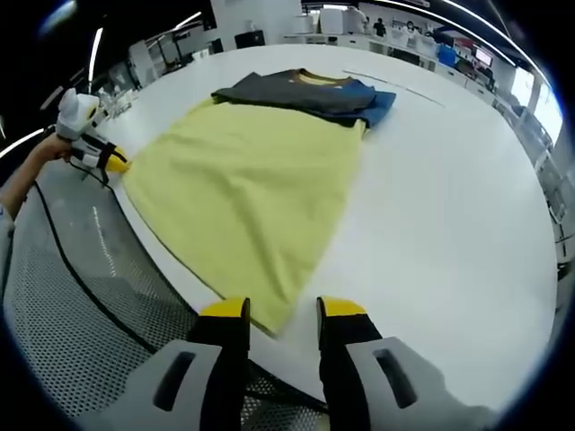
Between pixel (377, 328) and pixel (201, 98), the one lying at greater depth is pixel (201, 98).
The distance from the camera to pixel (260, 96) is 11.7 in.
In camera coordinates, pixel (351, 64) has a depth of 17.2 in.
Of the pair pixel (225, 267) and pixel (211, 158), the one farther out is pixel (211, 158).
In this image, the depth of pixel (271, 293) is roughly 4.8 in.
